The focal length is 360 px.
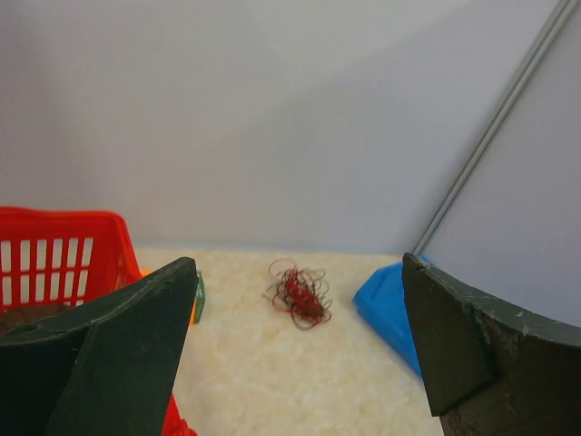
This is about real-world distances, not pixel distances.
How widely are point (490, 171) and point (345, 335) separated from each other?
614mm

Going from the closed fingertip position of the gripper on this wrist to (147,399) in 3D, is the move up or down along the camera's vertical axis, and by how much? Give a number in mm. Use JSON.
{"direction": "down", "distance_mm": 33}

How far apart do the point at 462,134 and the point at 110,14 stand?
0.843m

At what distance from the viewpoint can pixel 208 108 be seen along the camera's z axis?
665mm

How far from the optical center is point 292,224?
90.7 centimetres

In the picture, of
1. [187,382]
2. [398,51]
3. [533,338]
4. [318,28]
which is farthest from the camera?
[398,51]

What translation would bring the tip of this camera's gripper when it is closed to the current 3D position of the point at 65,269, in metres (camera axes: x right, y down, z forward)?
(-0.287, 0.044, 0.289)

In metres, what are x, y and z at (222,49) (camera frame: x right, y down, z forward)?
(-0.126, -0.295, 0.615)

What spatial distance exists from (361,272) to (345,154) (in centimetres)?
32.9

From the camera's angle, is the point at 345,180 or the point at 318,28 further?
the point at 345,180

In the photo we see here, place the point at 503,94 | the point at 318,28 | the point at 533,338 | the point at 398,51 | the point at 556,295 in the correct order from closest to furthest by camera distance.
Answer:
the point at 533,338
the point at 318,28
the point at 398,51
the point at 556,295
the point at 503,94

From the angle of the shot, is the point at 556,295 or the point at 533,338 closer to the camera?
the point at 533,338

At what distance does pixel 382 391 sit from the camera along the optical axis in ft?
2.145

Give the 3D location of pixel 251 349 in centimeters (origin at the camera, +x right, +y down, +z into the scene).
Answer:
(-7.8, 23.6, 63.9)

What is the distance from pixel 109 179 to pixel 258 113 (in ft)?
1.028

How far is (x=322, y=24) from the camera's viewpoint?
0.652 m

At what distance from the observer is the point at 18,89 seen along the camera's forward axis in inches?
21.34

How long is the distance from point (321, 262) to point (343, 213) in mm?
145

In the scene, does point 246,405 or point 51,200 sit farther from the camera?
point 51,200

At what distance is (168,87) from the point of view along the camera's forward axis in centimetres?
61.9

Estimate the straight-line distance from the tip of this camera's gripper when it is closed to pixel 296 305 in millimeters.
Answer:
625

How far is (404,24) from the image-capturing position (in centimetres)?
70.6

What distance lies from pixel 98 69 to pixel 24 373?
24.97 inches

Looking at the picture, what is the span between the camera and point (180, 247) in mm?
809

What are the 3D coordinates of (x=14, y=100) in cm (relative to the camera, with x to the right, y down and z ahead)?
(-43.8, -18.4, 54.8)

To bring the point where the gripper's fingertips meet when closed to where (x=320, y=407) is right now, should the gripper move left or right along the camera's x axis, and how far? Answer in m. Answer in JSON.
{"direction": "right", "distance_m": 0.042}

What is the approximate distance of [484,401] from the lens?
0.269 ft
